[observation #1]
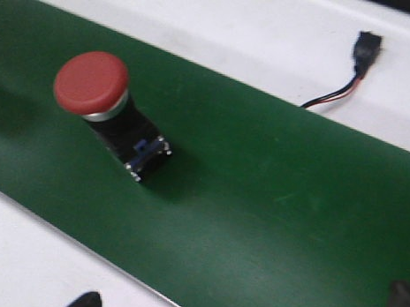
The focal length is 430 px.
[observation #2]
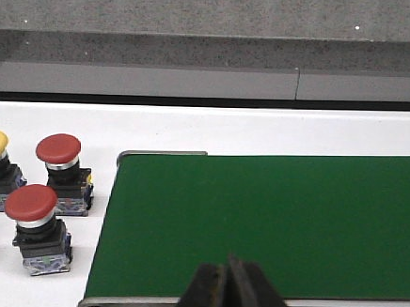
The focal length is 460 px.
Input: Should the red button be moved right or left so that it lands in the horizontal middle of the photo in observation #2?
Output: right
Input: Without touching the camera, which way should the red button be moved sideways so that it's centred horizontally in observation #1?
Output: right
